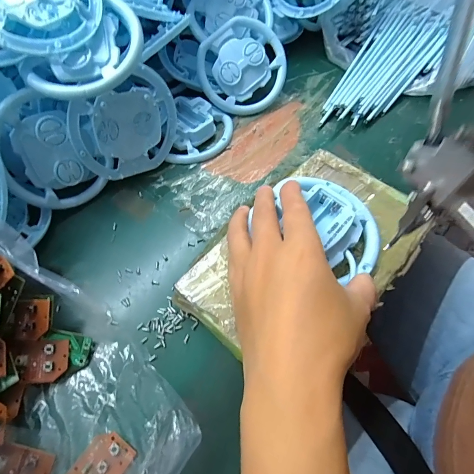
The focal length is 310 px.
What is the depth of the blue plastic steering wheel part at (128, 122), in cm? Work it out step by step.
Endpoints: (77, 154), (174, 101)
True span ≈ 10.6 cm
Span in the image = √((174 − 77)² + (154 − 101)²) = 111 px
Distance from the camera = focal length × true span / span in the image = 310 × 10.6 / 111 = 29.6 cm
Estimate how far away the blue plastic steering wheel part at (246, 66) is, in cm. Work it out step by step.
Endpoints: (241, 16), (241, 117)
True span ≈ 11.8 cm
Span in the image = 117 − 16 = 101 px
Distance from the camera = focal length × true span / span in the image = 310 × 11.8 / 101 = 36.2 cm
